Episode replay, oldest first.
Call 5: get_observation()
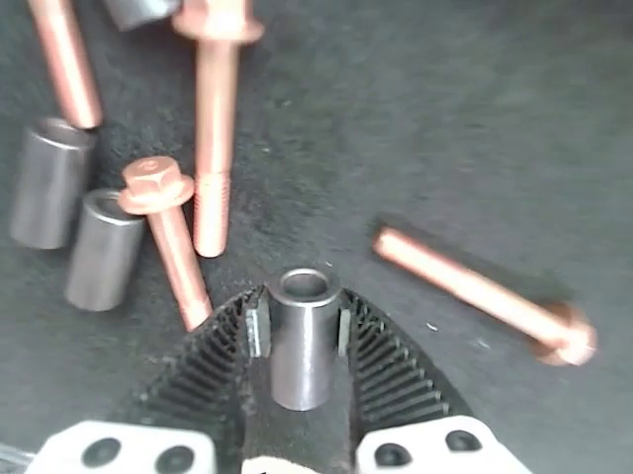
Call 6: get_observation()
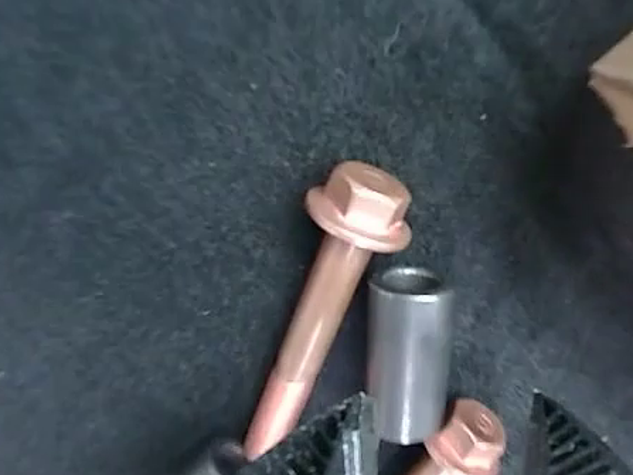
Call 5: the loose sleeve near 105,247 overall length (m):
0.040
